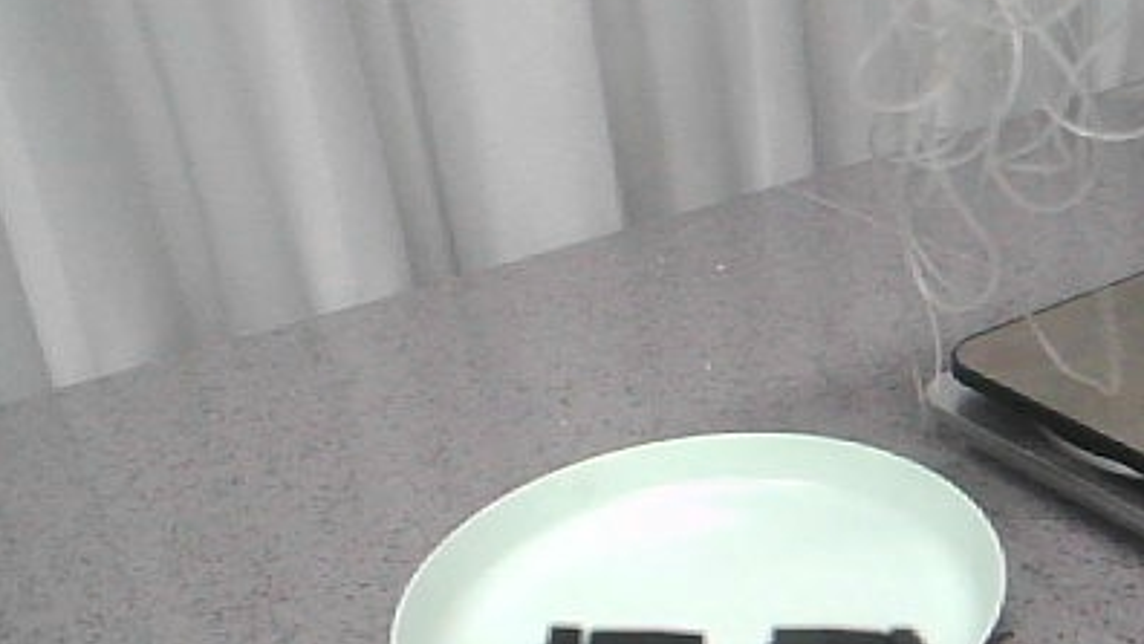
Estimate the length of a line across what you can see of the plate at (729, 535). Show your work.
Physical size ≈ 18.5 cm
Edges: (400, 600), (1001, 600)
Apparent size = 1001 - 400 = 601 px
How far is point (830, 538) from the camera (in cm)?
47.6
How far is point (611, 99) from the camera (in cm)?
80.5
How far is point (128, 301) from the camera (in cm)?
71.7
